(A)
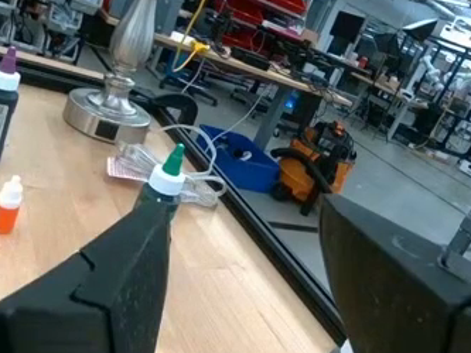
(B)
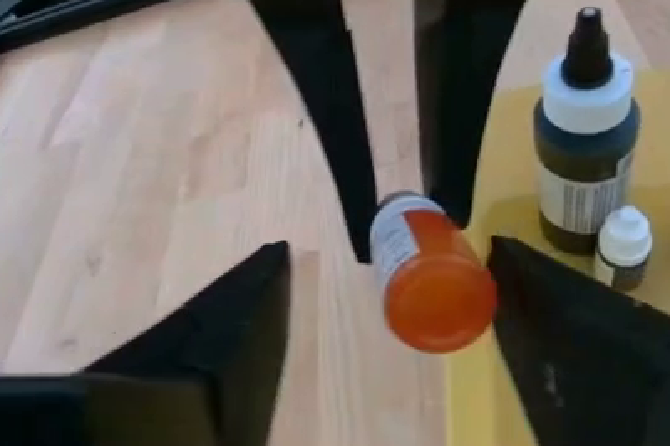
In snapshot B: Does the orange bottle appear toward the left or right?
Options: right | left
right
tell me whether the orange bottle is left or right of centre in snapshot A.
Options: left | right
left
